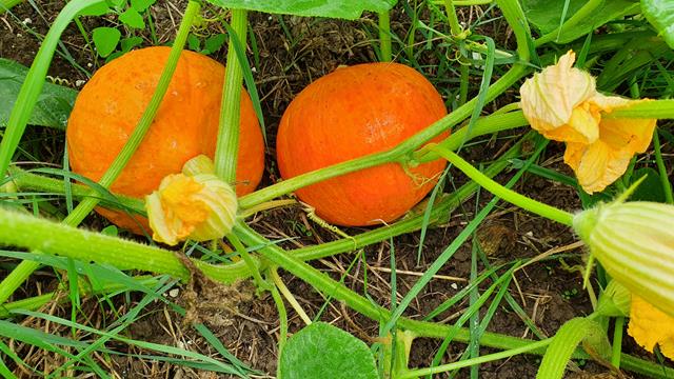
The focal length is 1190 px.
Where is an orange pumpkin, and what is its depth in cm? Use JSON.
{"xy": [167, 128], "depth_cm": 106.3}
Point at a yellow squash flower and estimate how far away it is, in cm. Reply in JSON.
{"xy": [583, 122], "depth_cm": 89.3}
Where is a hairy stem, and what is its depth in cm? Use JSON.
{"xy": [231, 102], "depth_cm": 104.4}
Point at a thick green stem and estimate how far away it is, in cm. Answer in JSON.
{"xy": [382, 155], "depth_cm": 105.2}
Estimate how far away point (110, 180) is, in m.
1.05
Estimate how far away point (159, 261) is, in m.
0.91
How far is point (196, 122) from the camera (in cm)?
107.4
